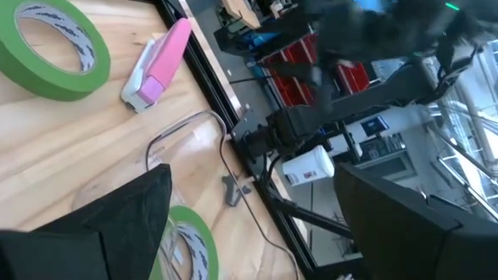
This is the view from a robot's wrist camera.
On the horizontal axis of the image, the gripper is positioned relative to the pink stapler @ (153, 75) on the right.
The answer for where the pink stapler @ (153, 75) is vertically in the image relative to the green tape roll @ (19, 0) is down.
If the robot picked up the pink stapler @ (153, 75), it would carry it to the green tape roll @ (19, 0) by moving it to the left in the frame.
